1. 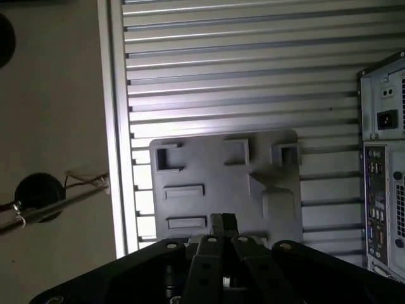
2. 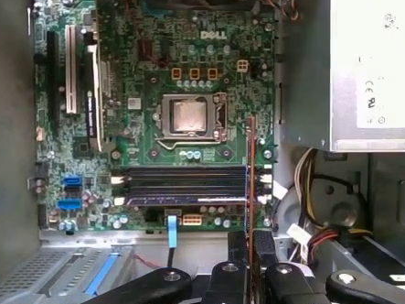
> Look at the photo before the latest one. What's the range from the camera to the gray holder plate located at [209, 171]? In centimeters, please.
roughly 36.5 centimeters
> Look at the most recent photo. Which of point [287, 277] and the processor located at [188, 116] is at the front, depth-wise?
point [287, 277]
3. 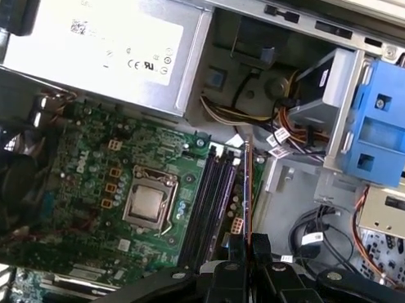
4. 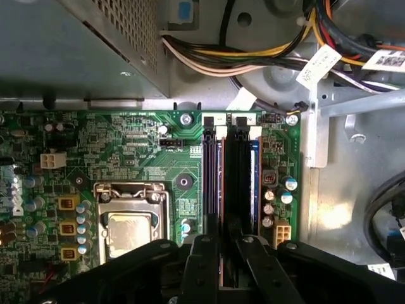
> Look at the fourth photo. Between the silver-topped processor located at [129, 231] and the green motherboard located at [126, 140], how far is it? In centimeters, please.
roughly 6.4 centimeters
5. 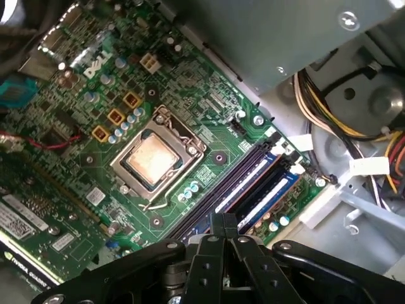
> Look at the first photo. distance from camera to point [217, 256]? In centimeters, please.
roughly 9.6 centimeters
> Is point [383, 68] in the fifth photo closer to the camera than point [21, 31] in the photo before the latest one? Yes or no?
no
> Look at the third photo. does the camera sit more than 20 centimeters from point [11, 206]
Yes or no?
yes
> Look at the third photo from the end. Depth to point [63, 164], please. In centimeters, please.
roughly 37.8 centimeters
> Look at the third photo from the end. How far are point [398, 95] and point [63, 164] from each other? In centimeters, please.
roughly 34.1 centimeters
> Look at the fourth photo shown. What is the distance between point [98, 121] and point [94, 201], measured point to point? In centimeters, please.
roughly 5.7 centimeters
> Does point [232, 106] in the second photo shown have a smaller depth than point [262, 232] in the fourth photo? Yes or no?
no
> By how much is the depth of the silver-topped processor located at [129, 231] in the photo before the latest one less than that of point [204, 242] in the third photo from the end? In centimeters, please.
19.3 centimeters
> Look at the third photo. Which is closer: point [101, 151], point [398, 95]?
point [398, 95]
